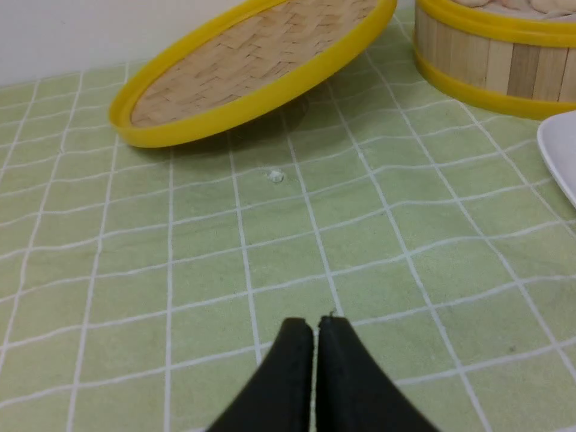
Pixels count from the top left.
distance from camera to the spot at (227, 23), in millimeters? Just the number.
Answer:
573
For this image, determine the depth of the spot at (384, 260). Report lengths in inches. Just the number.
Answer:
12.6
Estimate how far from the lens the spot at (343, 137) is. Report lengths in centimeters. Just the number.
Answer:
42.5
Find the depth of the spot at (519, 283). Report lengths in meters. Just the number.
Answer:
0.291
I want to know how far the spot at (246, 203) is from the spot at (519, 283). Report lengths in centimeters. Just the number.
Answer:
18.5
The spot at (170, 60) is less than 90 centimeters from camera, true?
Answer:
yes
